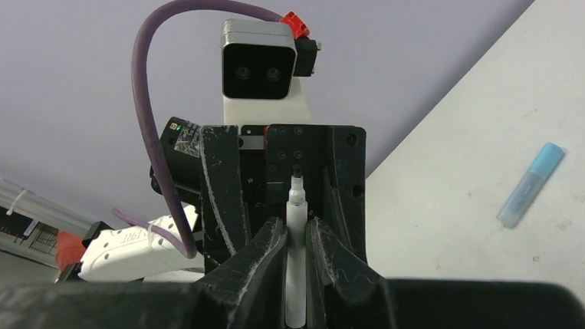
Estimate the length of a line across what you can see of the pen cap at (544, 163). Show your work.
True size ≈ 4.5 cm
Opposite edges: (537, 174), (557, 145)
Apparent size = sqrt((557 - 537)^2 + (174 - 145)^2) = 35 px
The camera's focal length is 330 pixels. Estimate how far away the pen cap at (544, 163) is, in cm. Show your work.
Depth = focal length * true size / apparent size = 330 * 4.5 / 35 = 42.4 cm
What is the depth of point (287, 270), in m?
0.154
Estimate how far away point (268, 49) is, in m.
0.187
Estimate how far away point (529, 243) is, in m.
0.399
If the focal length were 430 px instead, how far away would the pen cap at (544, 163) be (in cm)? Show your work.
Depth = focal length * true size / apparent size = 430 * 4.5 / 35 = 55.3 cm
